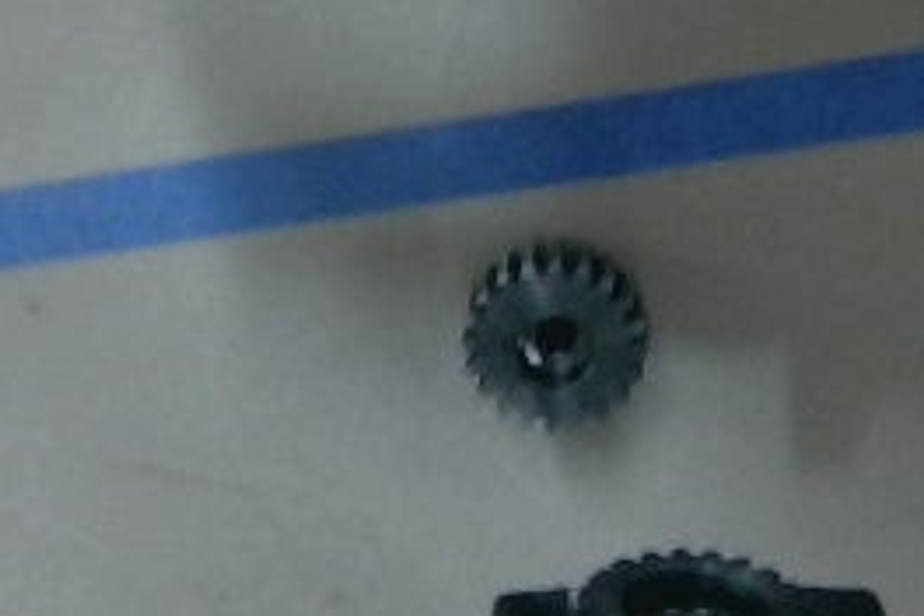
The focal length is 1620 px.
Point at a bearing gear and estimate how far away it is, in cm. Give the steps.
Pixel: (561, 330)
Edges: (556, 243), (556, 425)
Apparent span = 425 - 243 = 182 px
Actual span: about 2.2 cm
Depth = focal length * actual span / apparent span = 1620 * 2.2 / 182 = 19.6 cm
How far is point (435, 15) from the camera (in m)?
0.18
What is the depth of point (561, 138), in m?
0.19
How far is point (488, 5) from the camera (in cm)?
18.4
